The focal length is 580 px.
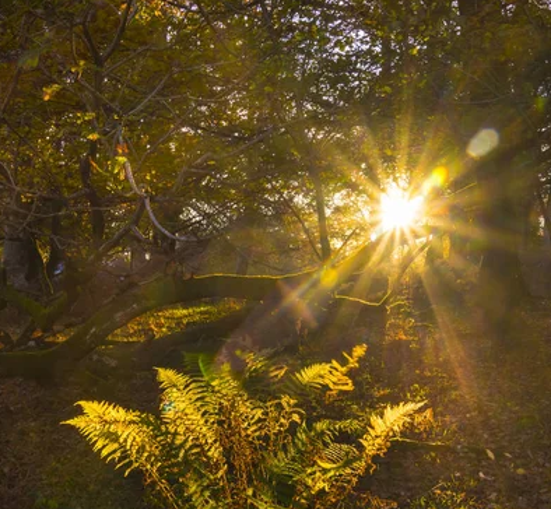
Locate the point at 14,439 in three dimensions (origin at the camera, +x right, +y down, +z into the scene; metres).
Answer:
(-3.66, 2.61, 8.21)

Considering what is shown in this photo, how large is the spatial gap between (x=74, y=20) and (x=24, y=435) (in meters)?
5.72

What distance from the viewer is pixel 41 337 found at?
1006cm

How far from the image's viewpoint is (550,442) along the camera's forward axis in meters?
8.00

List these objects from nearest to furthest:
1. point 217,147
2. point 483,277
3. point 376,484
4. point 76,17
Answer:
point 76,17
point 376,484
point 217,147
point 483,277

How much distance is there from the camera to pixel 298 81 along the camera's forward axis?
27.2 ft

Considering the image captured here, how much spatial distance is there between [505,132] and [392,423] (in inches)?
327

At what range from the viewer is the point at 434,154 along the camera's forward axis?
11479 mm

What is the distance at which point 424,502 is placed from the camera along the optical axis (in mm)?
6484

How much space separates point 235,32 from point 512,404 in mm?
7255

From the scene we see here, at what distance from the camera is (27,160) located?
33.8 feet

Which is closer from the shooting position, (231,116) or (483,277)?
(231,116)

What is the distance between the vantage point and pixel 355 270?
35.6 ft

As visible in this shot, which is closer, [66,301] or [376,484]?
[376,484]

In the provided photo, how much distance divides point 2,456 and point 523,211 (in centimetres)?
1444

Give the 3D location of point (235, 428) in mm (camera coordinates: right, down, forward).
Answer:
(-296, 1299, 4281)

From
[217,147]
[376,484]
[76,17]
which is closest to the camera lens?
[76,17]

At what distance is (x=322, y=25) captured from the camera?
338 inches

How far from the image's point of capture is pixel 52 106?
10351 millimetres

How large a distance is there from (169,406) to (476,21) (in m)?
7.78

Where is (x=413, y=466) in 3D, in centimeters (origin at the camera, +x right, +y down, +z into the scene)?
(183, 282, 749)

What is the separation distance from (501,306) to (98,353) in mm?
9171
